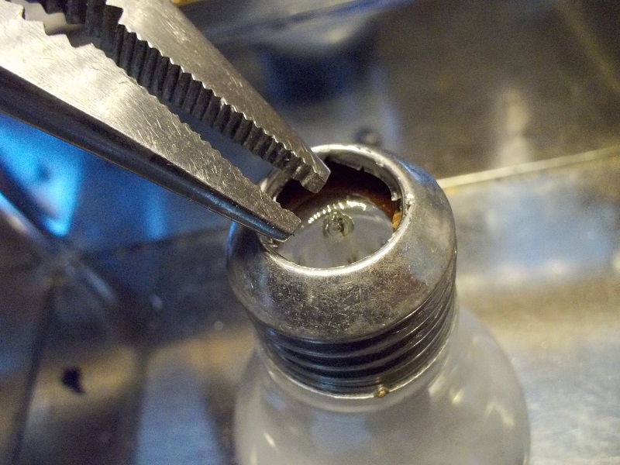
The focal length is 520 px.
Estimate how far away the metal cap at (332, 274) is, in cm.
6.3
